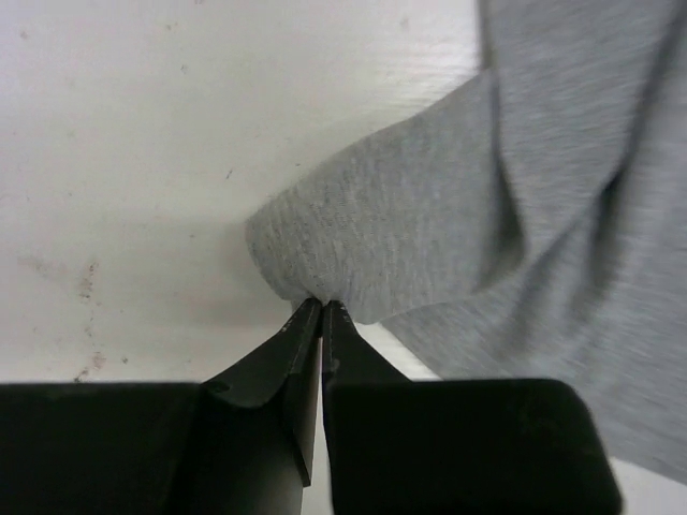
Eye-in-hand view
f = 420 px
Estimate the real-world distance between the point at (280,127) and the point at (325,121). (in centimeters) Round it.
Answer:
2 centimeters
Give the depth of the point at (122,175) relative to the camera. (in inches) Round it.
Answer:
7 inches
